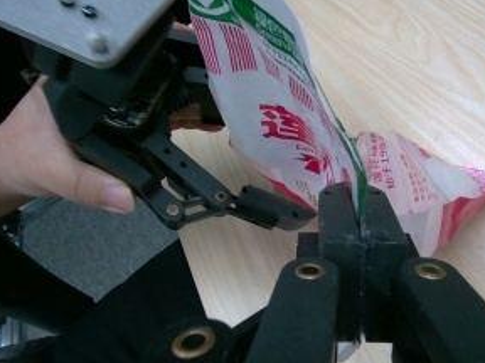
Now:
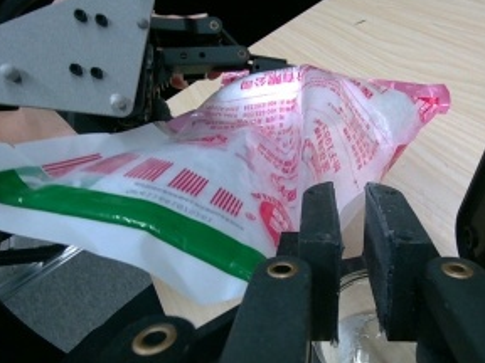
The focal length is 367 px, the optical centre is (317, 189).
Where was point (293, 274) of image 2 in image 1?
on the gripper
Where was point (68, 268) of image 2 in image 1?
hidden
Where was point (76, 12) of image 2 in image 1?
out of view
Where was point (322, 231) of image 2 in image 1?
on the gripper
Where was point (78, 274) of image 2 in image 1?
hidden
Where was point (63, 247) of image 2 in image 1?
hidden
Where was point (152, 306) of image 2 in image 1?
[184, 269]
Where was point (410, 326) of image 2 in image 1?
on the gripper
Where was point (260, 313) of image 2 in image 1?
on the gripper
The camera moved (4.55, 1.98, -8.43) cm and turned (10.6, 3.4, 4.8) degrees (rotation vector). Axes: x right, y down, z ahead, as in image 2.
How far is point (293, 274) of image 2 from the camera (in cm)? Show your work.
Match in image 1: it moves with the camera, so can't triangulate
Estimated depth: about 7.0 cm
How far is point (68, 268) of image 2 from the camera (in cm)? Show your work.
Match in image 1: hidden, so can't triangulate
Estimated depth: about 124.7 cm
